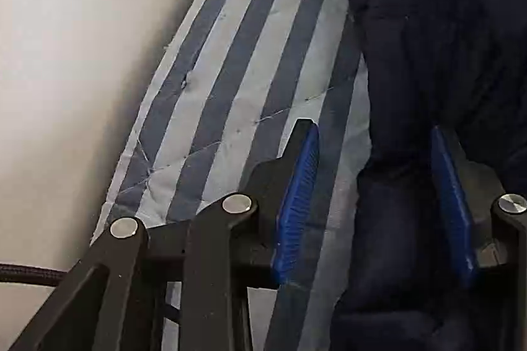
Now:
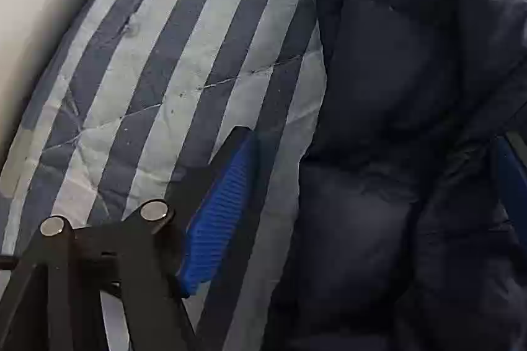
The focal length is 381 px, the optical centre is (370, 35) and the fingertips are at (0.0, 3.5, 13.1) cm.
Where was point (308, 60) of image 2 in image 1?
[360, 80]
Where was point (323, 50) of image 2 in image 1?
[367, 68]
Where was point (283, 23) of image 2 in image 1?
[330, 52]
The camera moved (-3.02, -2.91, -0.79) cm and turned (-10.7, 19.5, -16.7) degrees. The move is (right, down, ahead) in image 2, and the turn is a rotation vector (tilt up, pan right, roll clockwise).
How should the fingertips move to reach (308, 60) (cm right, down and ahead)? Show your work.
In image 1: (360, 80)
Lens distortion: small
Without the rotation = (360, 80) rotated by (10.7, -19.5, 16.7) degrees = (223, -15)
Parallax in x = 223 - 308 = -85 px
Pixels from centre = 223 - 370 = -147 px
Depth = (focal length * move right - pixels from centre * move ahead) / parallax = (381 * (-3.02) - (-147) * (-0.79)) / (-85) = (-1150.62 - 116.13) / (-85) = -1266.75 / (-85) = 14.9 cm
Right of the camera = (x - centre x) * depth / focal length = (308 - 370) * 14.9 / 381 = -2.4 cm
Down from the camera = (y - centre y) * depth / focal length = (60 - 35) * 14.9 / 381 = 1.0 cm
Offset = (right, down, depth) - fingertips = (-2.4, 1.0, 14.9) - (0.0, 3.5, 13.1) = (-2.4, -2.5, 1.8) cm
Between the fingers? no
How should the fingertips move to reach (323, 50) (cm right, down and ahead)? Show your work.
In image 1: (367, 68)
Lens distortion: small
Without the rotation = (367, 68) rotated by (10.7, -19.5, 16.7) degrees = (234, -26)
Parallax in x = 234 - 323 = -89 px
Pixels from centre = 234 - 370 = -136 px
Depth = (focal length * move right - pixels from centre * move ahead) / parallax = (381 * (-3.02) - (-136) * (-0.79)) / (-89) = (-1150.62 - 107.44) / (-89) = -1258.06 / (-89) = 14.1 cm
Right of the camera = (x - centre x) * depth / focal length = (323 - 370) * 14.1 / 381 = -1.7 cm
Down from the camera = (y - centre y) * depth / focal length = (50 - 35) * 14.1 / 381 = 0.6 cm
Offset = (right, down, depth) - fingertips = (-1.7, 0.6, 14.1) - (0.0, 3.5, 13.1) = (-1.7, -2.9, 1.0) cm
Between the fingers? no
